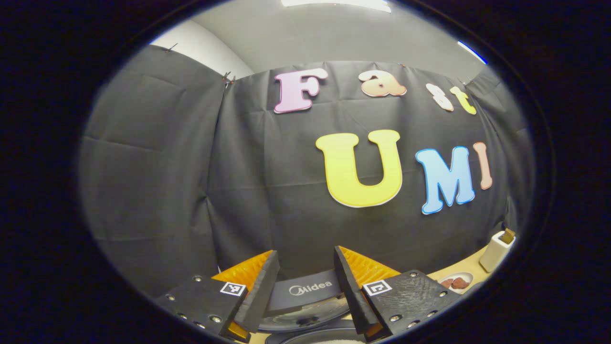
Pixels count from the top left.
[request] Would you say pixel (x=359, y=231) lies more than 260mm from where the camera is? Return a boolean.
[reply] true
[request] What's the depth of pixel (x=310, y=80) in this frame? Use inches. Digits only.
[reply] 27.7
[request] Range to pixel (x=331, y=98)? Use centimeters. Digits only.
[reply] 66.3
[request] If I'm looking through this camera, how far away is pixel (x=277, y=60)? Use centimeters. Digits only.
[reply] 193.8
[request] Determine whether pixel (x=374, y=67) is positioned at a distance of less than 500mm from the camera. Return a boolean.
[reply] false
